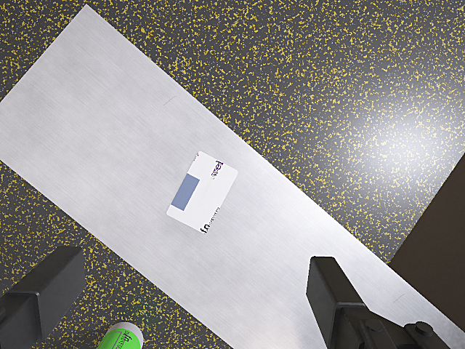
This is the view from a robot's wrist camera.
The tool-frame vertical offset from the gripper line to point 117,323 comes out to 7.4 inches down.
Of point 215,32 and the card @ 202,192, the fingers are closer to the card @ 202,192.
The Euclidean distance from the gripper fingertips to point 182,4 is 13.1 inches.
With respect to the gripper tips, the lateral displacement of point 117,323 is 4.7 inches to the left.
